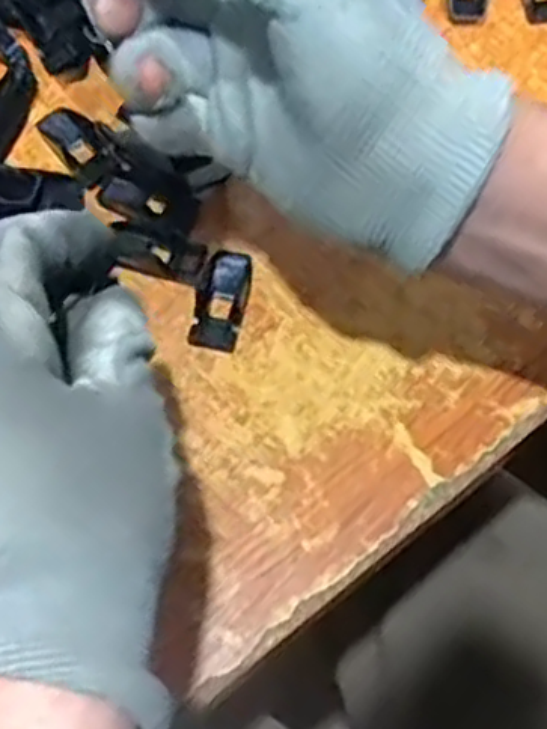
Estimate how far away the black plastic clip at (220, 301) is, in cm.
37.9
